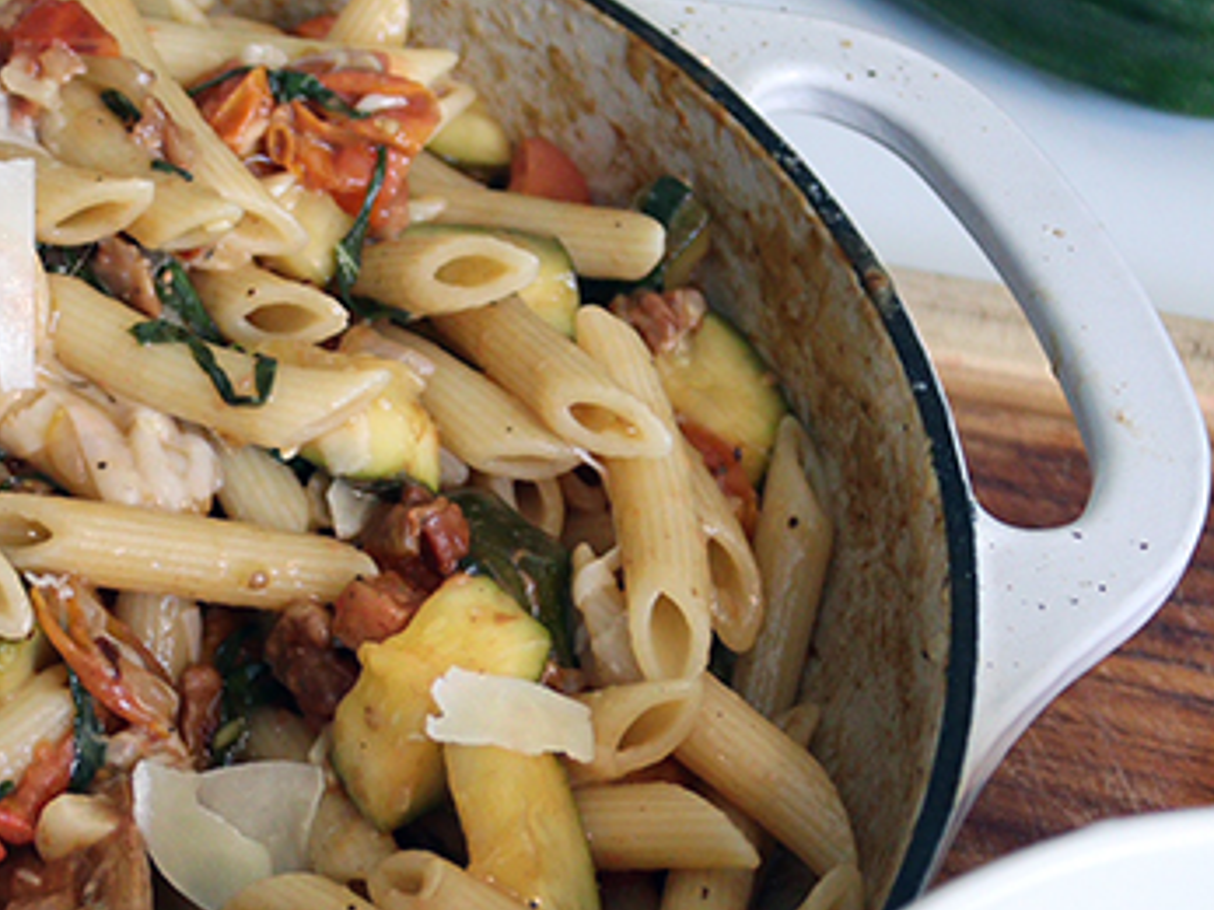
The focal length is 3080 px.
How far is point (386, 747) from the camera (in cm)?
38.8
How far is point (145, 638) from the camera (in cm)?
41.0
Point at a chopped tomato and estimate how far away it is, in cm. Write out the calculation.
Pixel: (330, 127)
Endpoints: (197, 89), (418, 152)
Apparent size = √((418 - 197)² + (152 - 89)²) = 230 px
Real size ≈ 3.3 cm
Depth = focal length · real size / apparent size = 3080 · 3.3 / 230 = 44.2 cm
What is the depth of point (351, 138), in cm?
44.1
